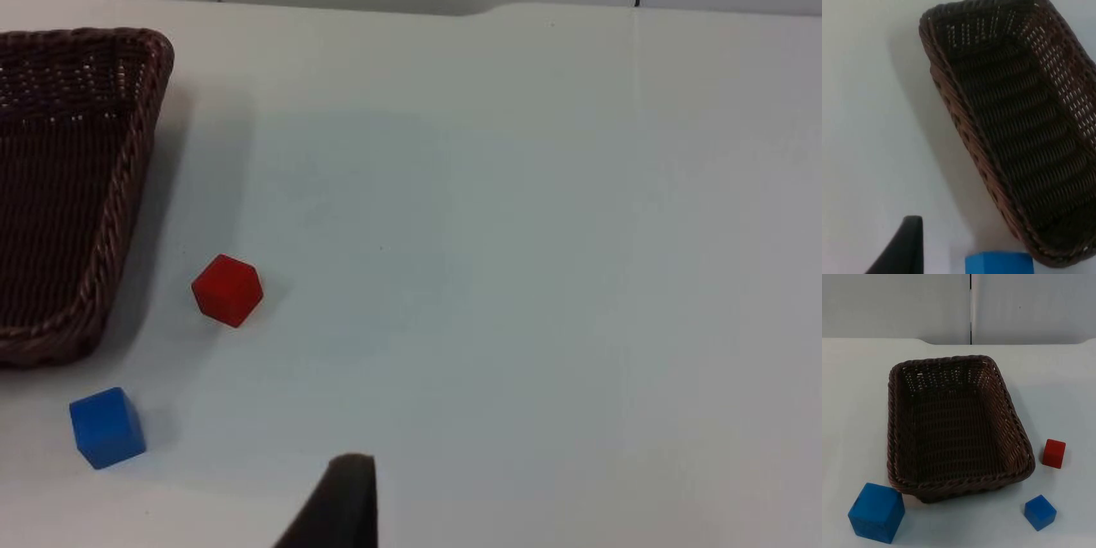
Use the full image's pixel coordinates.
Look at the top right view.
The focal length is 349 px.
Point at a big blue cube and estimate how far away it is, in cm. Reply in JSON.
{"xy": [998, 264], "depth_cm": 31.6}
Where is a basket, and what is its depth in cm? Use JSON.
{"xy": [961, 117], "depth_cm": 37.2}
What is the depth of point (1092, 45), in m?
0.540
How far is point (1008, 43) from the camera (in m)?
0.480
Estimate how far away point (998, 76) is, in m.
0.453
